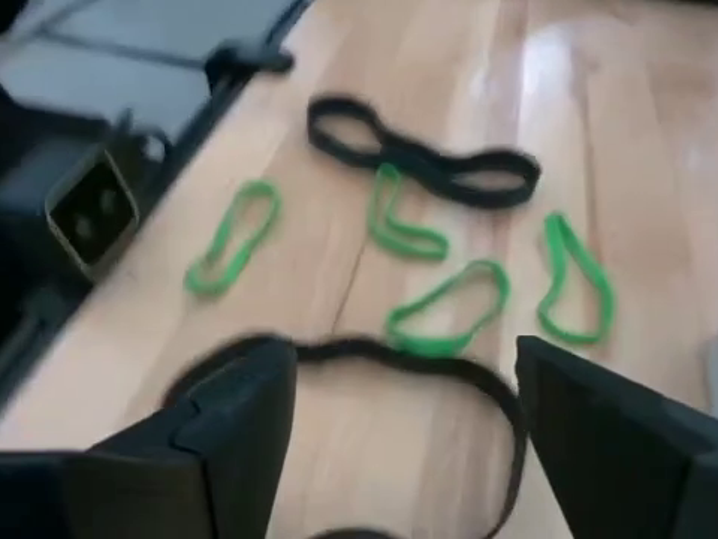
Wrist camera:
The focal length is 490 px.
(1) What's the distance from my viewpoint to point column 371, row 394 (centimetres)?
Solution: 19.2 centimetres.
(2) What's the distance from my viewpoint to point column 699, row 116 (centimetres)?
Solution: 32.8 centimetres.
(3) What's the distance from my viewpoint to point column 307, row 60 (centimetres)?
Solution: 34.7 centimetres.
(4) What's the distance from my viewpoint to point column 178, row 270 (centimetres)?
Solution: 22.5 centimetres.
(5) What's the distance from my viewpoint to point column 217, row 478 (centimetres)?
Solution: 6.2 centimetres.
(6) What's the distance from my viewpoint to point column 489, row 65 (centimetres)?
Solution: 35.5 centimetres.
